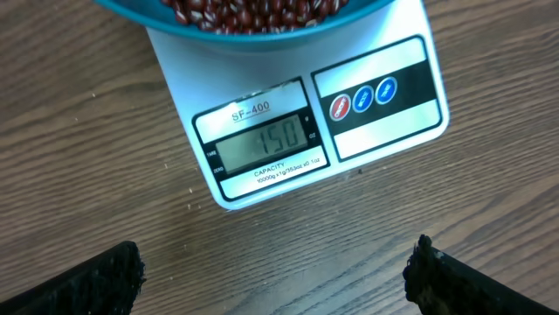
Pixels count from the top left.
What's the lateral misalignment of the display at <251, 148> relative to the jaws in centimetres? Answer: 1.7 centimetres to the left, more or less.
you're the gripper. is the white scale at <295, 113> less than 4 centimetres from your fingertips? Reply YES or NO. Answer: NO.
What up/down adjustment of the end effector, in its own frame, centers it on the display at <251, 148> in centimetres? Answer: Estimate: 0.3 centimetres up.
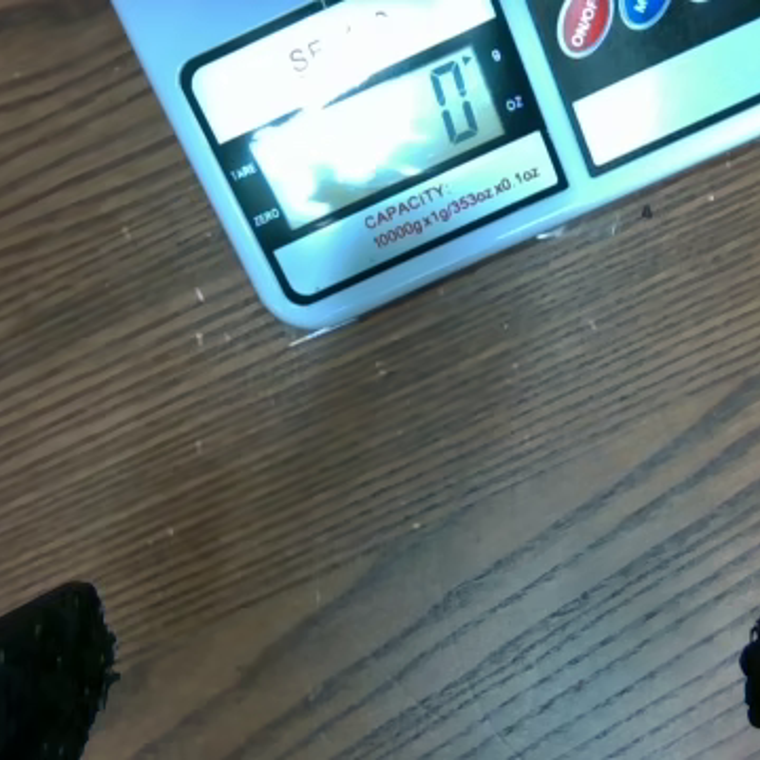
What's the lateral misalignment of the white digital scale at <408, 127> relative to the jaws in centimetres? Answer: 0.7 centimetres to the left, more or less.
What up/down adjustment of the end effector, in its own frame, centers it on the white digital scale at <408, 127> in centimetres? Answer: Estimate: 5.6 centimetres up.
